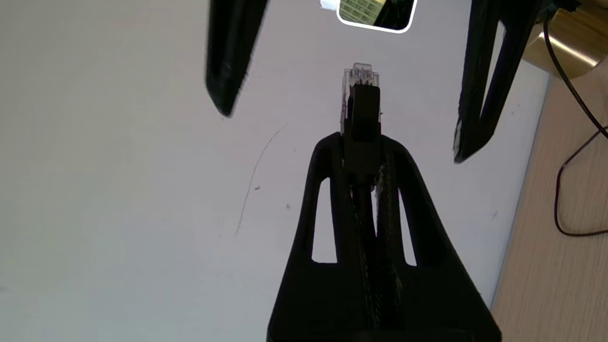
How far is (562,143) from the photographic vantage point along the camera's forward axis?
528 mm

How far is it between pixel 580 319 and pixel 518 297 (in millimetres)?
97

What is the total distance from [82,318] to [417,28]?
0.581m

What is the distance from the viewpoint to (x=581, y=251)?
1.437 ft

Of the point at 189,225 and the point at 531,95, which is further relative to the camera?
the point at 531,95

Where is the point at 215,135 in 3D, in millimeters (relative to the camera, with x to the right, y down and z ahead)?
(-113, -46, 501)

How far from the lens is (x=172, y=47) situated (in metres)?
0.504

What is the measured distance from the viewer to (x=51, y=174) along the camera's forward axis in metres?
0.462

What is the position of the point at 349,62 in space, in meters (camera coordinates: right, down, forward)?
(0.065, -0.155, 0.543)

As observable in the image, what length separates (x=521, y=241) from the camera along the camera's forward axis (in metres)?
0.537

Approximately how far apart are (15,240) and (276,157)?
30.8 centimetres

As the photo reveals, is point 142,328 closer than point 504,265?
Yes

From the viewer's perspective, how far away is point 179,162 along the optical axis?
48.9cm

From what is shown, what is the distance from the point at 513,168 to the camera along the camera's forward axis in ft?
1.883

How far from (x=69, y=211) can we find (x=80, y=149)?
0.073 metres

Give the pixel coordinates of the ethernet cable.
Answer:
(363,117)

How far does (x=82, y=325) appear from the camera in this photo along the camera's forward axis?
45.2 centimetres
